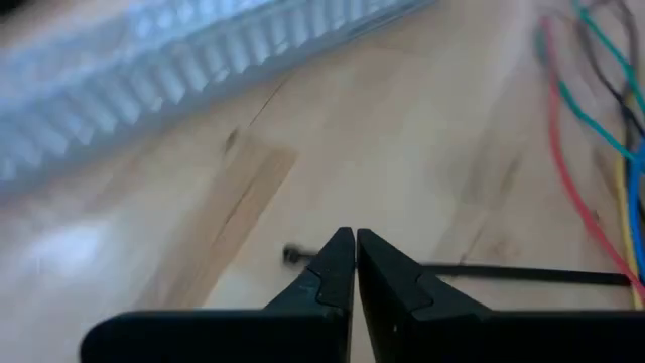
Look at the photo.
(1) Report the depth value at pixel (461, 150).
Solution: about 7 in
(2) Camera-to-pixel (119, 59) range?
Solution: about 7 in
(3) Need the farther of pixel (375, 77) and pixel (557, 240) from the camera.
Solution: pixel (375, 77)
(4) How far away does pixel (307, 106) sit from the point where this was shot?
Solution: about 8 in
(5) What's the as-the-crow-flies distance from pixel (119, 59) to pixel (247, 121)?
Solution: about 3 in
